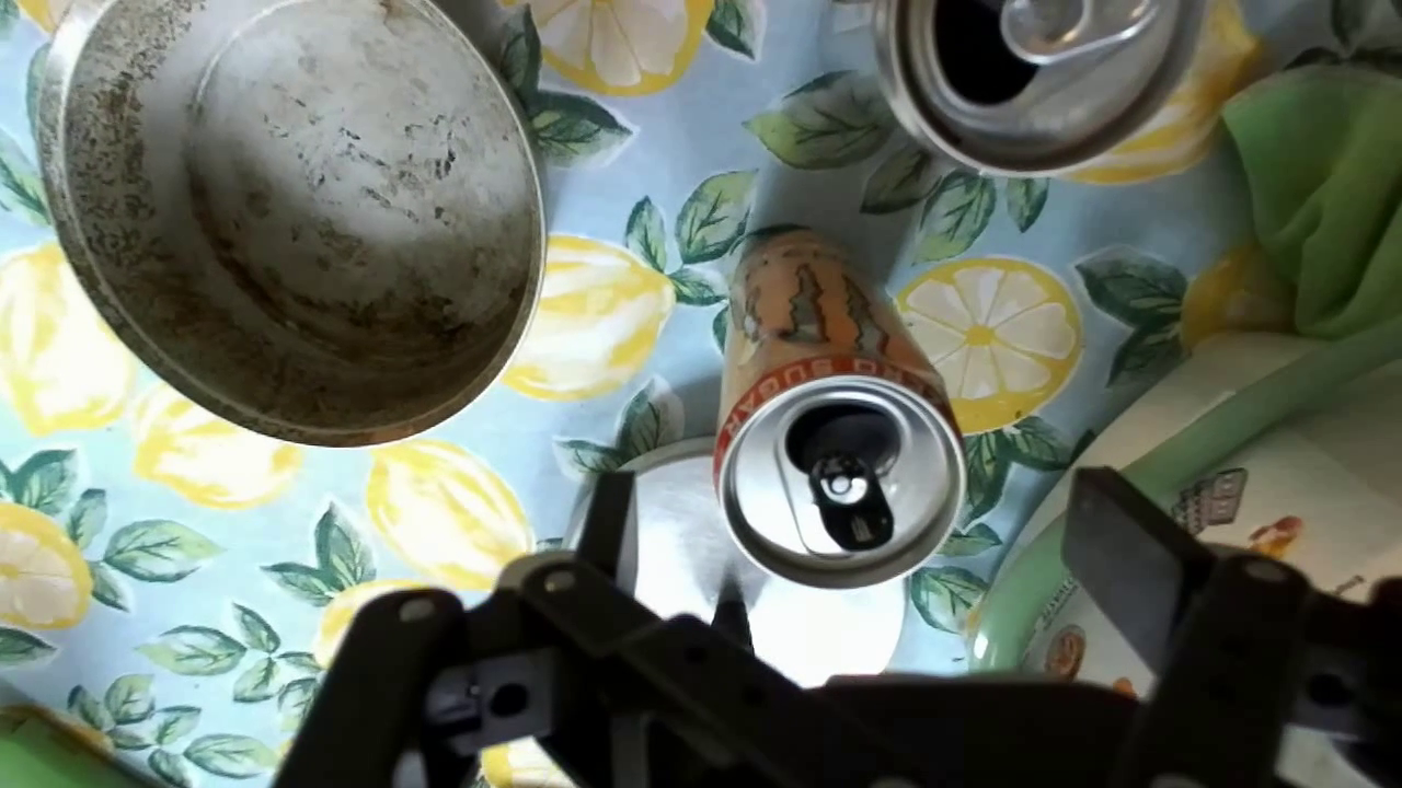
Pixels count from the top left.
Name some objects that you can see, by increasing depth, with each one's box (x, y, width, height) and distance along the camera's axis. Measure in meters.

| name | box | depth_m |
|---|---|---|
| silver soda can | [871, 0, 336, 175] | 0.143 |
| silver soda can | [714, 231, 252, 358] | 0.175 |
| green object | [970, 315, 432, 356] | 0.272 |
| green cloth | [1223, 66, 179, 272] | 0.272 |
| round metal pan | [38, 0, 507, 445] | 0.313 |

